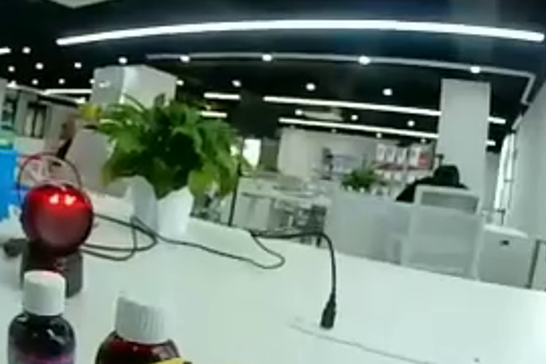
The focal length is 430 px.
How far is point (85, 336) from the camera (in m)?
0.387
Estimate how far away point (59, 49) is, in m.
5.000
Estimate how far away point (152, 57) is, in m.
5.143
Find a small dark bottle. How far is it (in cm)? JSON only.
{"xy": [43, 340], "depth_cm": 23.9}
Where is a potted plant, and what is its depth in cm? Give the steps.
Pixel: (172, 152)
Opposite edges: (123, 104), (202, 194)
Size in pixels = √((202 − 123)² + (194 − 104)²) = 120 px
True size ≈ 27.4 cm
Distance from the camera = focal length × true size ÷ size in pixels = 430 × 27.4 ÷ 120 = 98.2 cm
